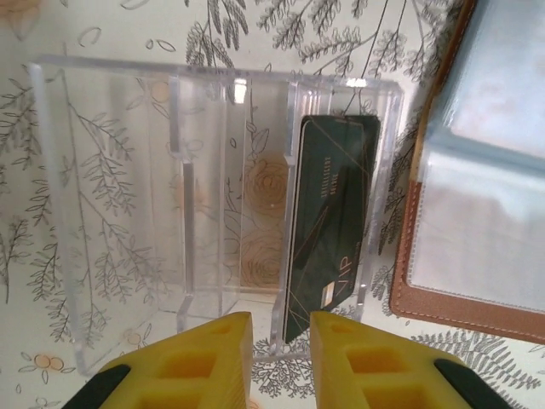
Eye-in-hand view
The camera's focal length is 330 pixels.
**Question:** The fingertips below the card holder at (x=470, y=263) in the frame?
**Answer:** Yes.

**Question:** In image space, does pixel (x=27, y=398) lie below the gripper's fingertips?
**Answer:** Yes.

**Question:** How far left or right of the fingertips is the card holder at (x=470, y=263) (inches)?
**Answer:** It comes to 3.2 in right.

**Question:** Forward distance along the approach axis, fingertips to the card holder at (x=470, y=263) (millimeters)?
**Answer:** 47 mm or so.

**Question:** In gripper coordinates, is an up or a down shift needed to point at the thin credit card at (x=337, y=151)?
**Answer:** It's up.

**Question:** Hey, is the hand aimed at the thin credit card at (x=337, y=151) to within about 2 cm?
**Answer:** No.

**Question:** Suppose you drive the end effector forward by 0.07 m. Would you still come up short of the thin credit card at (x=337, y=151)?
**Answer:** No.

